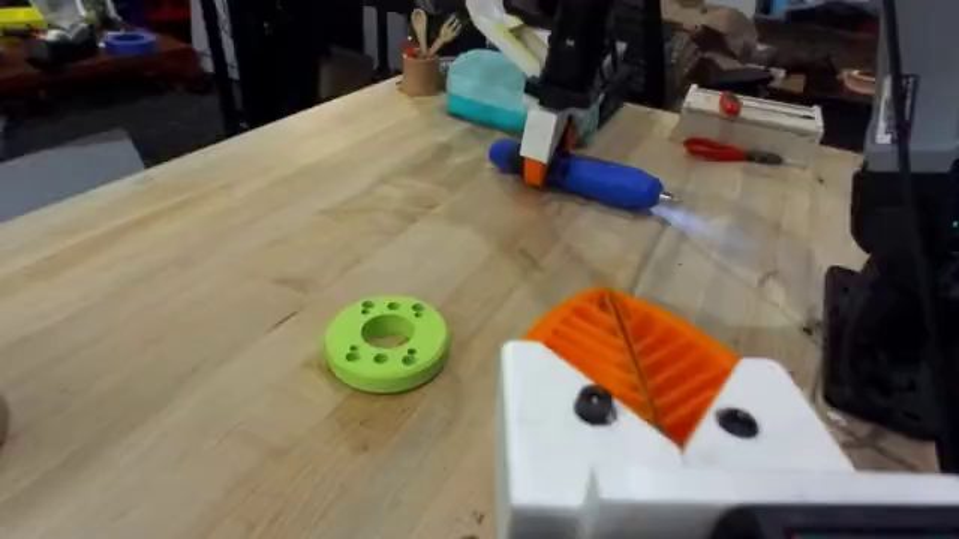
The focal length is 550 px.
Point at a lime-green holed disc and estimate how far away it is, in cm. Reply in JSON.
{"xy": [378, 366], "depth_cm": 36.4}
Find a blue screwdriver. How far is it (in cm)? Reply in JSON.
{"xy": [615, 184], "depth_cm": 57.6}
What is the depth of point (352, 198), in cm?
57.2
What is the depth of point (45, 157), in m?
1.472
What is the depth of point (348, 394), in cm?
36.5
